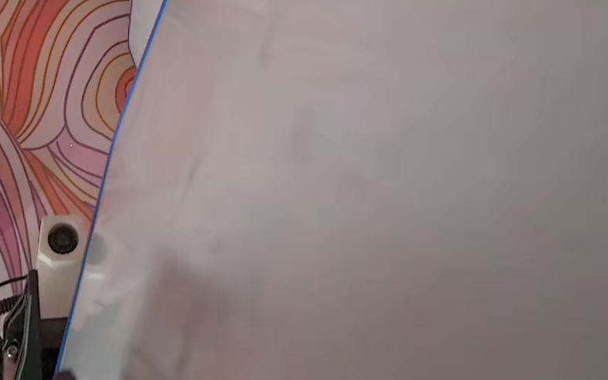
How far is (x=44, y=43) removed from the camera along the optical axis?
0.732m

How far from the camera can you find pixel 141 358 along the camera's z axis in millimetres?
138

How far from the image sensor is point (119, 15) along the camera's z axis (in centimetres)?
79.5

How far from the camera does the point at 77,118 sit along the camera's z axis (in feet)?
2.475

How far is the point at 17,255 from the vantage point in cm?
70.8
